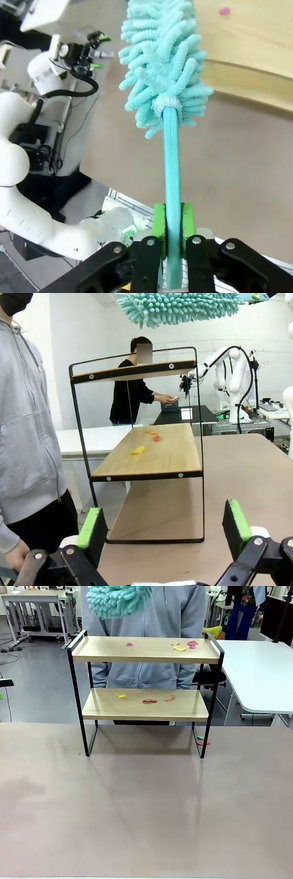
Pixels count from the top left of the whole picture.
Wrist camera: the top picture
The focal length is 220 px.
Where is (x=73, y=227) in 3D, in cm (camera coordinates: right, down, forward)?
(-23.3, 25.3, 63.9)

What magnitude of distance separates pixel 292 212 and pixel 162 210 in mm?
596

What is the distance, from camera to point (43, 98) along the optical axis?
0.69 metres

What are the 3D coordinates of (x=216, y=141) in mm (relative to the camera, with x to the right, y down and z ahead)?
(217, -15, 661)

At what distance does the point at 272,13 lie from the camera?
0.29 m

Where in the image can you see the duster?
[172, 171]

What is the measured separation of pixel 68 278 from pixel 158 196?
67.5 cm

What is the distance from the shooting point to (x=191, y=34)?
0.473ft

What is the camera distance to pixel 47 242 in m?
0.57

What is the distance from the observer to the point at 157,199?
2.434ft

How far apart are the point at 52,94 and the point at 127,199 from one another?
0.55 metres

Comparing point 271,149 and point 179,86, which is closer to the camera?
point 179,86

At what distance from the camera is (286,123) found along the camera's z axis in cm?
55.6

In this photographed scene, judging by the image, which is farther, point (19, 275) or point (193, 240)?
point (19, 275)

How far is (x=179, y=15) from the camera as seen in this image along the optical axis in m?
0.14

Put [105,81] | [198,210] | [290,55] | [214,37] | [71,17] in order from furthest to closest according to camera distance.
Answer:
[71,17] → [105,81] → [198,210] → [214,37] → [290,55]

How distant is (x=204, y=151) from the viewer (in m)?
0.68

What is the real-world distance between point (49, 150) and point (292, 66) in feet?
7.58
